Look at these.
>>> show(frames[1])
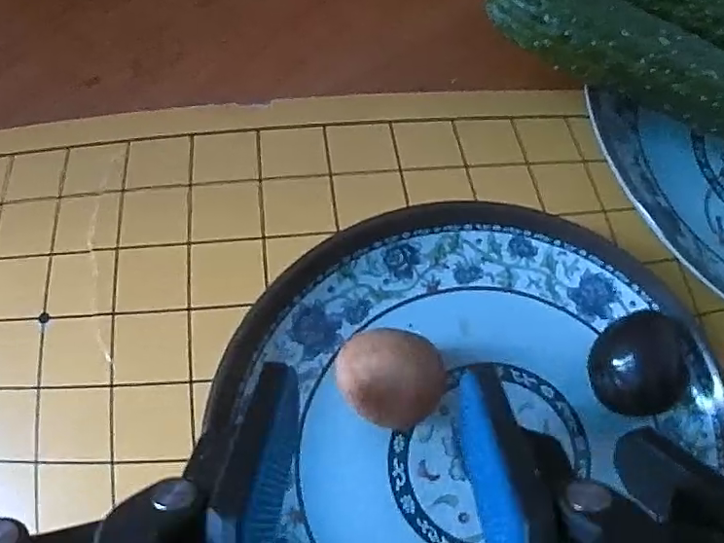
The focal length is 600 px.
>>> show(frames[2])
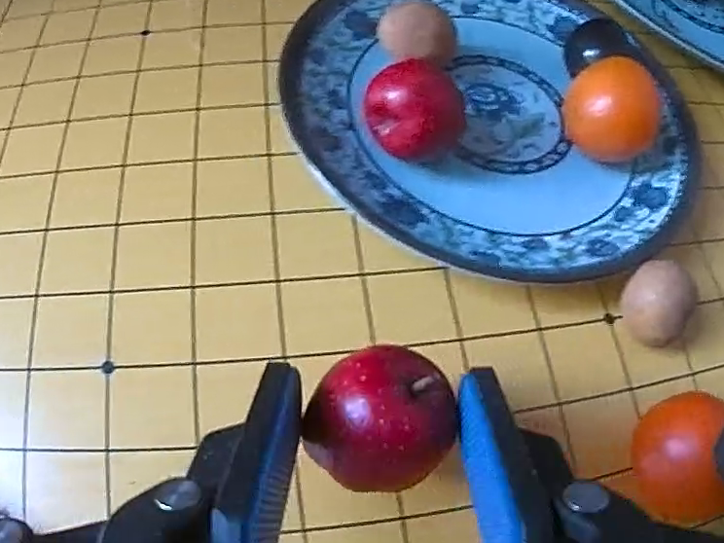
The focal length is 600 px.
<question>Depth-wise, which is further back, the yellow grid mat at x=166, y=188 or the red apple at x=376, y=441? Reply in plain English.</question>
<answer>Out of the yellow grid mat at x=166, y=188 and the red apple at x=376, y=441, the one further from the camera is the yellow grid mat.</answer>
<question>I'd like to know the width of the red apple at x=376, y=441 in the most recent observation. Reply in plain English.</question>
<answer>The red apple at x=376, y=441 in the most recent observation measures 31 mm across.</answer>
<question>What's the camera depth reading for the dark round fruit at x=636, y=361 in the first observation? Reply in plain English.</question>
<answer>The photo places the dark round fruit at x=636, y=361 in the first observation at a depth of 144 mm.</answer>
